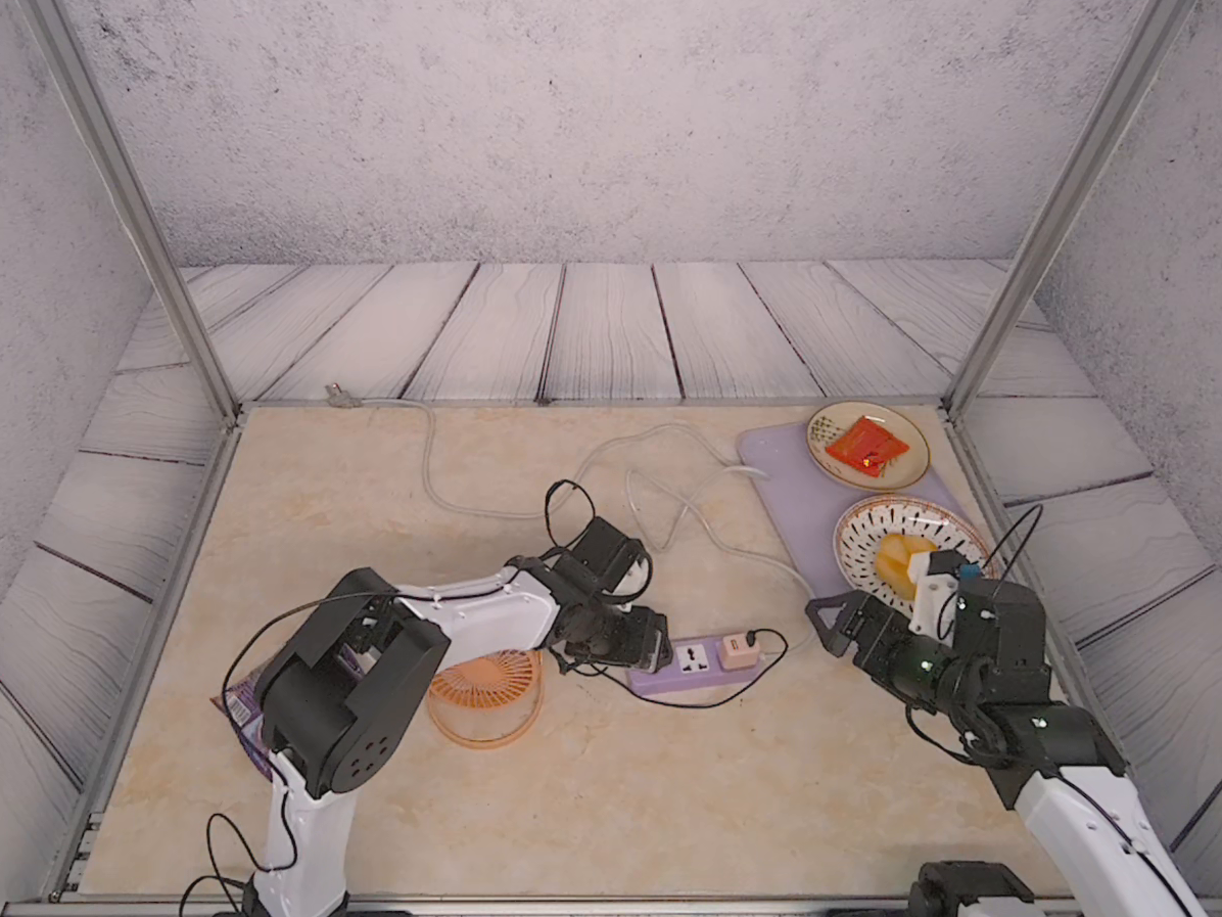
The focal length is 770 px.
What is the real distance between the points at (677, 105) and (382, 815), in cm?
87.8
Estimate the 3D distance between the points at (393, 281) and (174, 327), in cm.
32.8
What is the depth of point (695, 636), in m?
0.97
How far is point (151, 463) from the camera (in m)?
1.05
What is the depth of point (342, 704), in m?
0.52
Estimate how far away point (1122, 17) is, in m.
0.84
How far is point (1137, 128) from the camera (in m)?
0.89
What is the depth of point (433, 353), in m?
1.20
